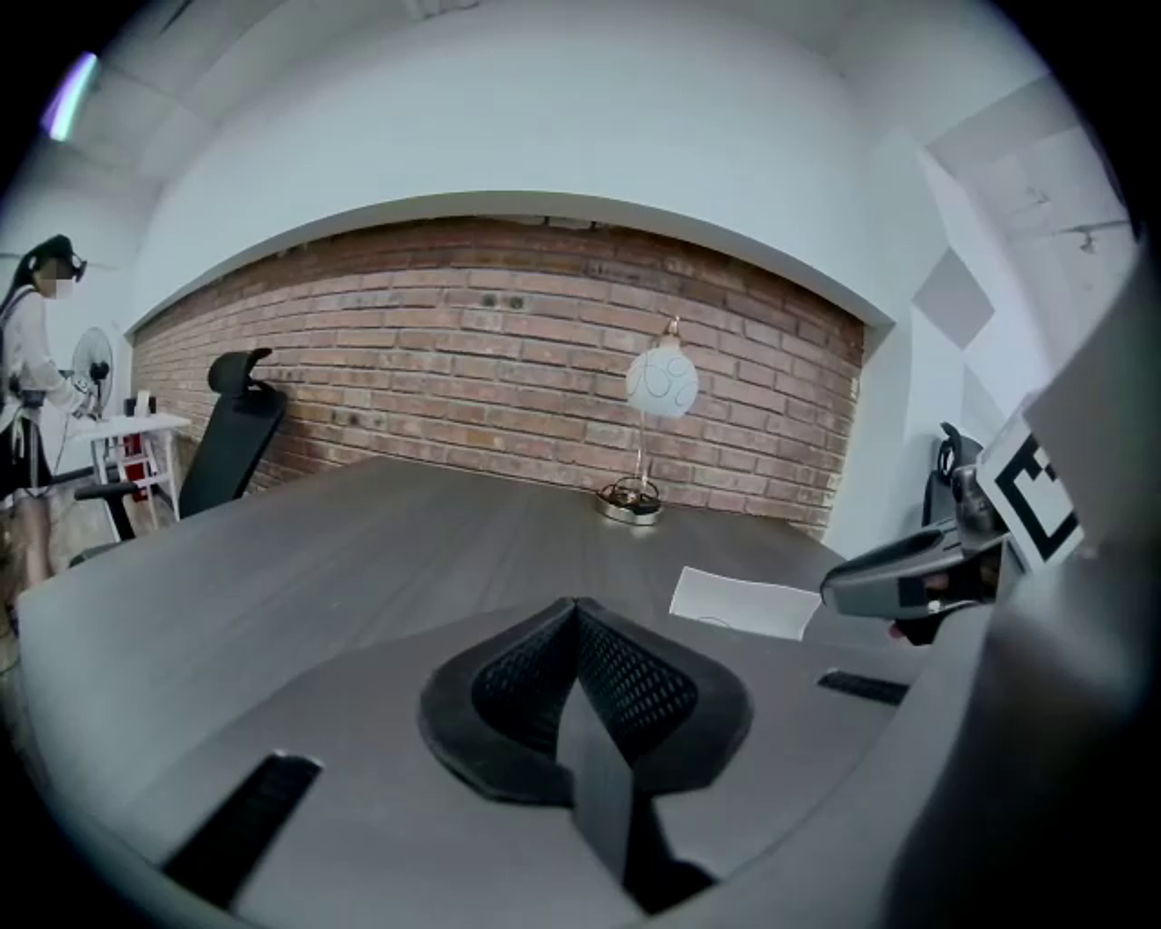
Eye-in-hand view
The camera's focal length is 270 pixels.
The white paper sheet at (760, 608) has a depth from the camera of 242mm.
